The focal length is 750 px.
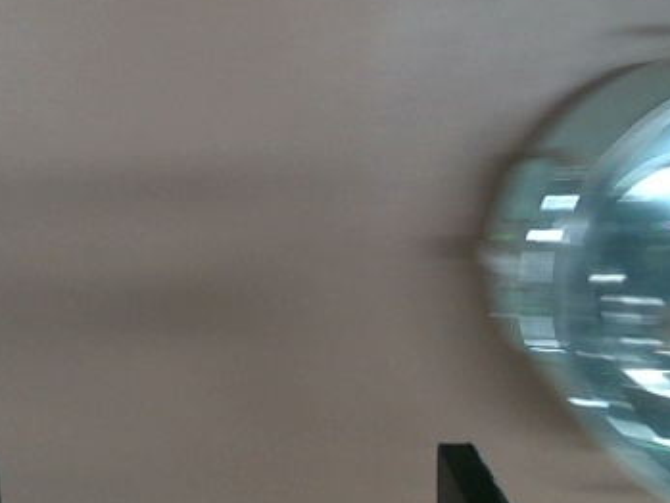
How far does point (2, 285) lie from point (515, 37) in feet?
1.320

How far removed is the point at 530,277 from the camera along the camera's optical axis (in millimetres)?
414

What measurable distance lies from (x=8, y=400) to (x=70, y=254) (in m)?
0.126

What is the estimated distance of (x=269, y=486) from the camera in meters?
0.561

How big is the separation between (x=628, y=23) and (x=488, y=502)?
43.3 centimetres

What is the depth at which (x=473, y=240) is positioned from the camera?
0.518 meters

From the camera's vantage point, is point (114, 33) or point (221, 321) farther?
point (221, 321)

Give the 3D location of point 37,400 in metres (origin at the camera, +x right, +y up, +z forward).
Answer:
(-0.225, -0.112, 0.552)

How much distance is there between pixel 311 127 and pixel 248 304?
13.3 cm

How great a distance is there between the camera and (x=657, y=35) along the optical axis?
1.592ft

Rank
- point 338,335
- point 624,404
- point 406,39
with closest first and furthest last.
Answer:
1. point 624,404
2. point 406,39
3. point 338,335

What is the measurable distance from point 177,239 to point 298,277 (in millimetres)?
90

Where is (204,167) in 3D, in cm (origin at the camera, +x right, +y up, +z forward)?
(-9.2, 5.9, 51.2)

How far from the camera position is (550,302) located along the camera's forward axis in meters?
0.405

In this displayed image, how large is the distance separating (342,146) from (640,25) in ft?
0.676

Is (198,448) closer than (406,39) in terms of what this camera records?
No

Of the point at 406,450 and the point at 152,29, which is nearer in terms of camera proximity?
the point at 152,29

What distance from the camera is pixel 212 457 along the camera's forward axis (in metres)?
0.558

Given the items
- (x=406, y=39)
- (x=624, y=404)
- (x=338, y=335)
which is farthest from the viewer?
(x=338, y=335)

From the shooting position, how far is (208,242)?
523 mm

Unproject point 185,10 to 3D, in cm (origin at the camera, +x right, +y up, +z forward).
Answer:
(-10.2, 16.4, 48.9)

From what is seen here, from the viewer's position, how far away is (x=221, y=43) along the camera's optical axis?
1.618 feet

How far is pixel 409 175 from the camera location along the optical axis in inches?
20.05
